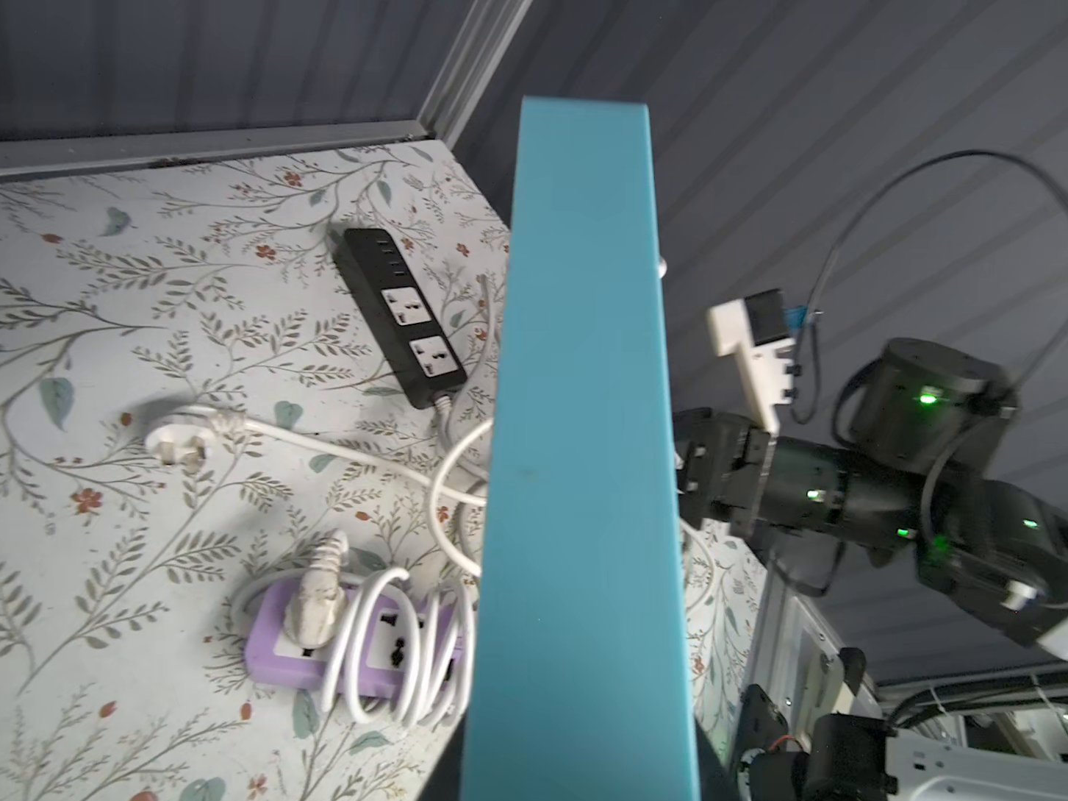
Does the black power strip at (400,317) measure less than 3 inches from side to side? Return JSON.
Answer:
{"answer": true}
